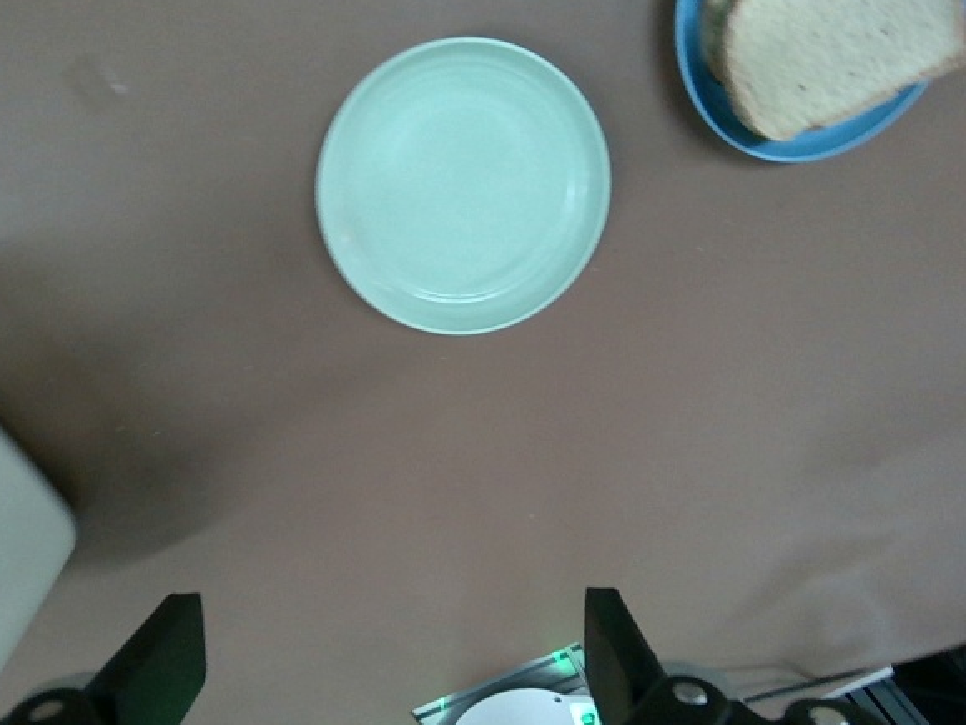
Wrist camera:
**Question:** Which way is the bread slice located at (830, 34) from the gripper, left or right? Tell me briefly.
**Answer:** Should be right.

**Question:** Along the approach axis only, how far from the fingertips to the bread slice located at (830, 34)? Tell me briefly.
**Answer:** Estimated 253 mm.

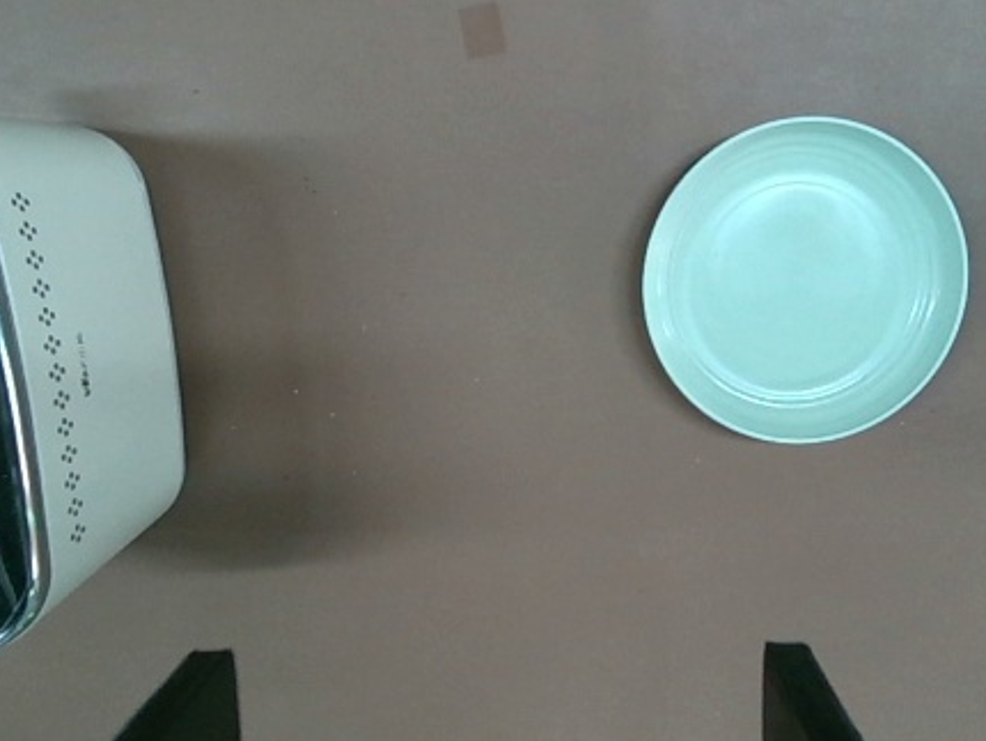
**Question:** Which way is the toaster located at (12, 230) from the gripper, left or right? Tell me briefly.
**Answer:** Should be left.

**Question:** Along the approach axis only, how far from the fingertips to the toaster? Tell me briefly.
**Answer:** Estimated 236 mm.

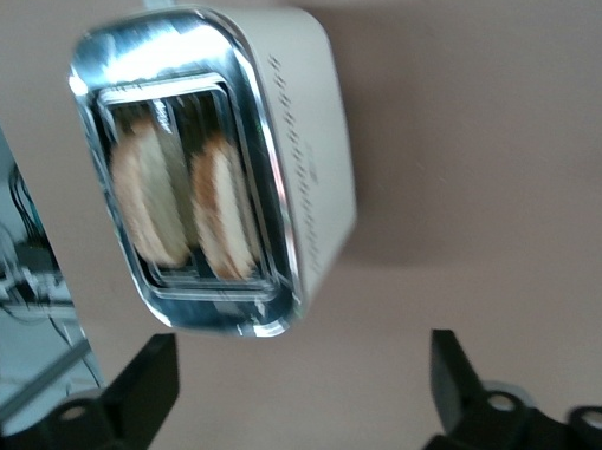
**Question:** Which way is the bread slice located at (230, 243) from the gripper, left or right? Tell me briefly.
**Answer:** Should be left.

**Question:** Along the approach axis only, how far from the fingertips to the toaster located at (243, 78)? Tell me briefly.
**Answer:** Estimated 134 mm.

